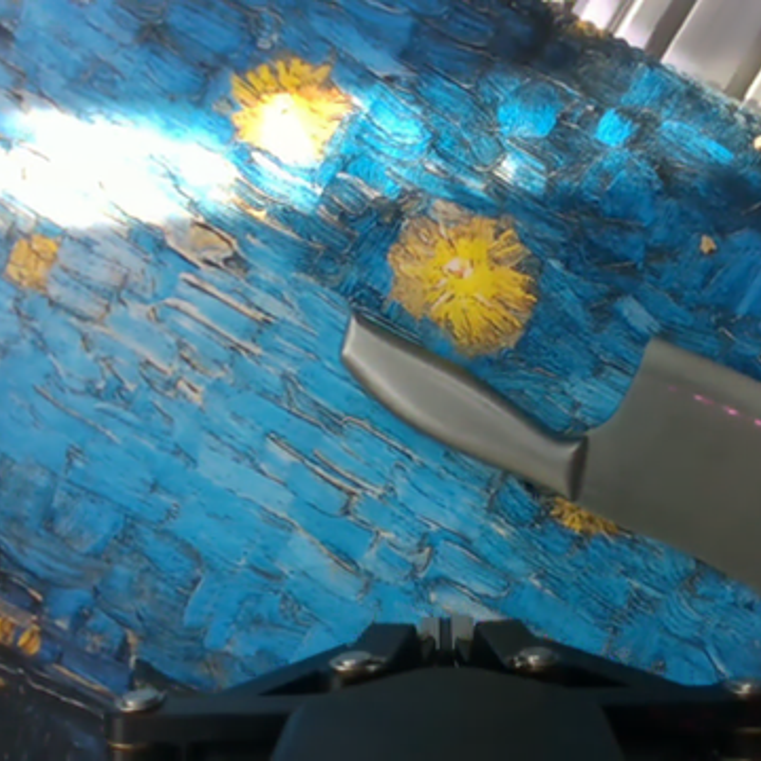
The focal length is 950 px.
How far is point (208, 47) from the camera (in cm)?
41.0
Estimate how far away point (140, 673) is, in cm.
41.8
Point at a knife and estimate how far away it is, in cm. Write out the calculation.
Position in the image: (724, 472)
Edge pixels: (616, 523), (704, 359)
Span in pixels = sqrt((704 - 616)**2 + (523 - 359)**2) = 186 px
Physical span ~ 8.1 cm
Distance from the camera = focal length * physical span / span in pixels = 950 * 8.1 / 186 = 41.4 cm
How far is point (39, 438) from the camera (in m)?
0.413
